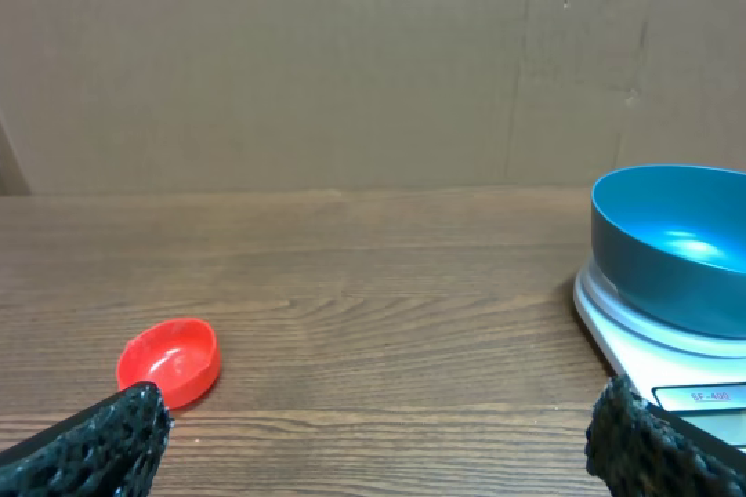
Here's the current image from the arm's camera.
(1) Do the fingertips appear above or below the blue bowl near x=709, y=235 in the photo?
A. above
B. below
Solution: B
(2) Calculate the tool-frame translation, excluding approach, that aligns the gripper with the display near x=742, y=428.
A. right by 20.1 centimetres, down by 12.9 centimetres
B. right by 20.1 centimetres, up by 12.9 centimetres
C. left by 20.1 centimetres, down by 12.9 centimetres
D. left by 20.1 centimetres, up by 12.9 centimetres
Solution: A
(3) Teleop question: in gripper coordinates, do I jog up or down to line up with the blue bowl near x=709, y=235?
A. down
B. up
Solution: A
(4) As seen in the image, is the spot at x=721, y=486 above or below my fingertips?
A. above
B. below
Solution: B
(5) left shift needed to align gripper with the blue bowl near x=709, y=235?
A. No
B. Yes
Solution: A
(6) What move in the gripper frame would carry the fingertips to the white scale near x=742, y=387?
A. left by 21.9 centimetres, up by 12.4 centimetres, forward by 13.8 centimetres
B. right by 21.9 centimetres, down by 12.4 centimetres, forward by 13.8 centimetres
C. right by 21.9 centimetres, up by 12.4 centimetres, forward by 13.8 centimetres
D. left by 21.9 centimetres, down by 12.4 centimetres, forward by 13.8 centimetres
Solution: B
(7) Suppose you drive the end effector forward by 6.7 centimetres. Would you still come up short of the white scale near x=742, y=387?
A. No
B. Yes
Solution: B
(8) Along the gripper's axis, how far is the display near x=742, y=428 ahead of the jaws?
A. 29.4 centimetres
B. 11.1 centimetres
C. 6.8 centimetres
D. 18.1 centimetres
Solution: B
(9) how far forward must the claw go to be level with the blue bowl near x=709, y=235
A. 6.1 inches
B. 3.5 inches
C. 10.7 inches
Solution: C
